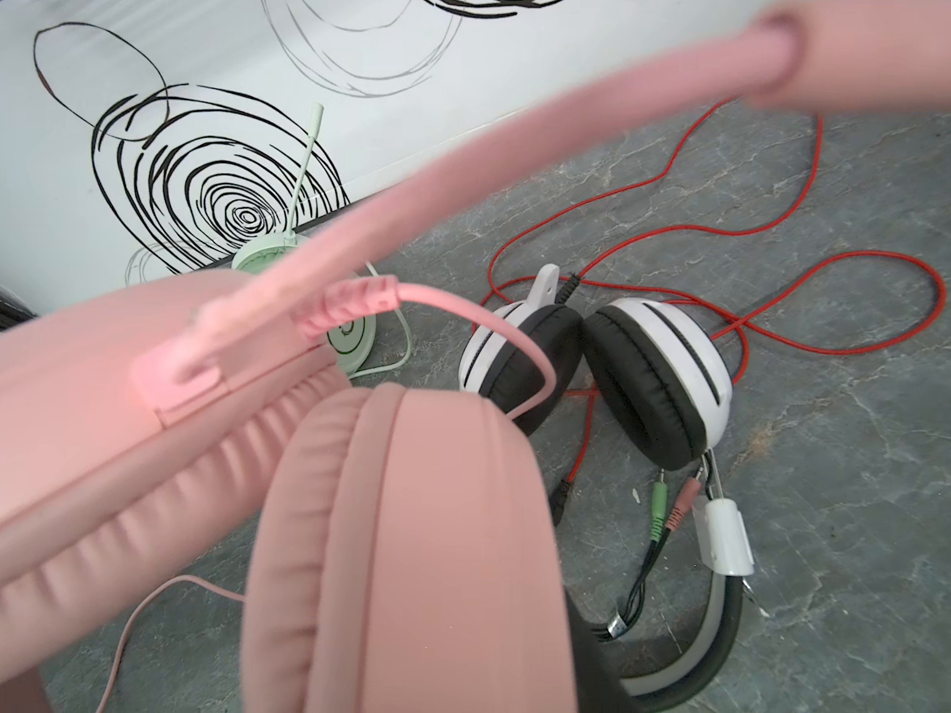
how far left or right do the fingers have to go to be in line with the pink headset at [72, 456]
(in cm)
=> 6.7 centimetres left
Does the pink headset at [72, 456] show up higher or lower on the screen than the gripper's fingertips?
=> higher
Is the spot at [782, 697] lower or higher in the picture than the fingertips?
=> lower
